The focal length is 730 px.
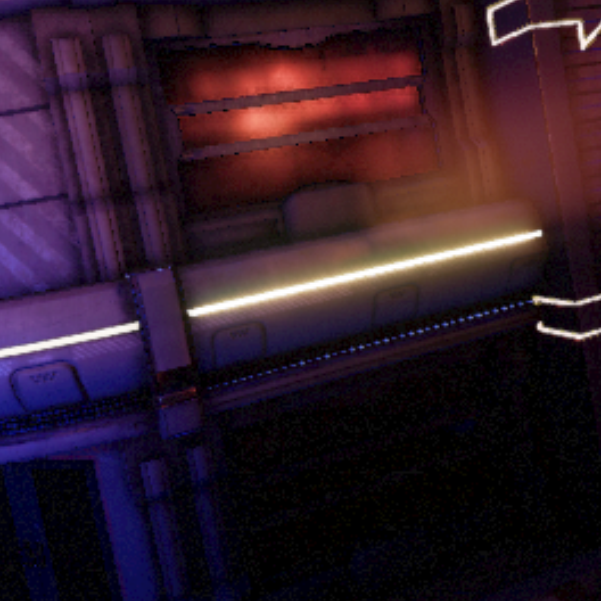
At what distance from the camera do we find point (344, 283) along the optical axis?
27.3 ft

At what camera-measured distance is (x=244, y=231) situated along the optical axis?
896cm

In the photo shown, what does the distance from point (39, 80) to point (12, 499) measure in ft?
17.4

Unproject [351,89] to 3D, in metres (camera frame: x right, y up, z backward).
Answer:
(0.71, 2.80, -9.35)

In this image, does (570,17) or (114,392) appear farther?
(570,17)

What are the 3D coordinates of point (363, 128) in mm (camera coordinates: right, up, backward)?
(866, 2304, -9440)

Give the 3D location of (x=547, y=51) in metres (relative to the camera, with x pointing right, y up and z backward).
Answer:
(3.02, 3.04, -8.36)

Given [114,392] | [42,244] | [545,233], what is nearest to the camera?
[114,392]

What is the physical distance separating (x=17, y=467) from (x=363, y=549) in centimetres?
452

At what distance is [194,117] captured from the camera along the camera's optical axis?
890 cm

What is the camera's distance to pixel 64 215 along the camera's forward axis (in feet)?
27.5

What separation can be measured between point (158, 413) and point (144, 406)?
1.18ft

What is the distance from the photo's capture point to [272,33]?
8.95 m

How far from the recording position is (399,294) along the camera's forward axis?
8.52 m

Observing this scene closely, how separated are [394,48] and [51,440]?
6379mm

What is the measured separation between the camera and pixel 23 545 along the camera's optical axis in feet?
32.8

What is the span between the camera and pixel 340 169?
31.1ft

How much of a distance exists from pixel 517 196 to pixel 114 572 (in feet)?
22.6

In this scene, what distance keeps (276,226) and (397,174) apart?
6.23 ft

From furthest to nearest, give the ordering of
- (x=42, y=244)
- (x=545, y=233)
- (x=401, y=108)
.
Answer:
(x=401, y=108) → (x=545, y=233) → (x=42, y=244)

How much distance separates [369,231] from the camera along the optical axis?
862cm

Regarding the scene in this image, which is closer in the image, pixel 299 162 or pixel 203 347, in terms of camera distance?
pixel 203 347
